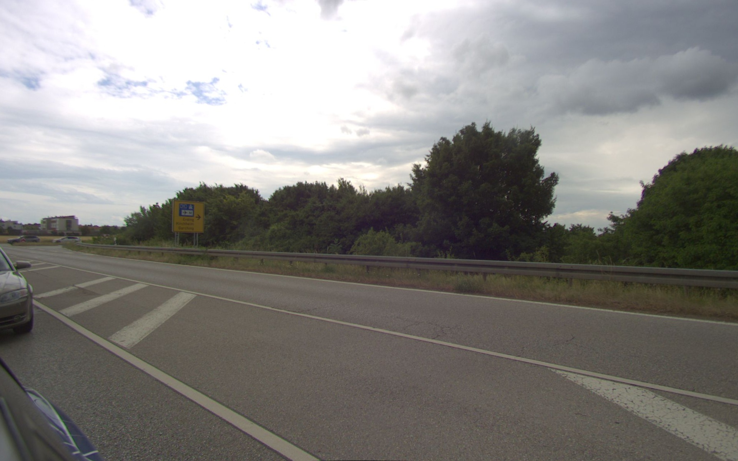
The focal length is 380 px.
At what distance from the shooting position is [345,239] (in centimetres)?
2667

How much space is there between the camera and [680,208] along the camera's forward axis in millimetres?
10495

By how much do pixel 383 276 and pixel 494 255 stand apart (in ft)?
48.2

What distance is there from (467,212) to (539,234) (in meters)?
5.50

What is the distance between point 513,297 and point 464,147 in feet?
43.7

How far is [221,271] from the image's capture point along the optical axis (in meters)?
15.9

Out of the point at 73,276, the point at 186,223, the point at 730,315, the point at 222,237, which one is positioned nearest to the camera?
the point at 730,315

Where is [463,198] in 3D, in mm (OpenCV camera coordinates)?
(5827, -1764, 22221)

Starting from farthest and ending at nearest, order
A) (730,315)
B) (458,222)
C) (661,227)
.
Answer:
(458,222), (661,227), (730,315)

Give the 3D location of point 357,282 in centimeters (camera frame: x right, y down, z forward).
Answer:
(-18, 156, 1138)

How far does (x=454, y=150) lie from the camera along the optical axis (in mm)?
20658

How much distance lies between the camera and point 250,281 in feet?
40.7

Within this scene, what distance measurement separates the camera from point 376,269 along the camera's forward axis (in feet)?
45.4

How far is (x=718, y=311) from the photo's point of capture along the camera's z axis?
6369 mm

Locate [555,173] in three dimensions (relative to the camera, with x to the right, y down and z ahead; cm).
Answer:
(1026, -291, 2050)

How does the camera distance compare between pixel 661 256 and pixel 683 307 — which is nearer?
pixel 683 307

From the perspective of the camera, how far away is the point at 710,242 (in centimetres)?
995

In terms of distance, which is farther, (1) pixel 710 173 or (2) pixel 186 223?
(2) pixel 186 223

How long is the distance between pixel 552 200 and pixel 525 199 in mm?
1820

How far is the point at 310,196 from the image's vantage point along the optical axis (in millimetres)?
34623

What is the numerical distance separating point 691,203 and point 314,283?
11.1m

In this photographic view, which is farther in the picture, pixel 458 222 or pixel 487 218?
pixel 458 222

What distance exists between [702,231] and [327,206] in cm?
2303
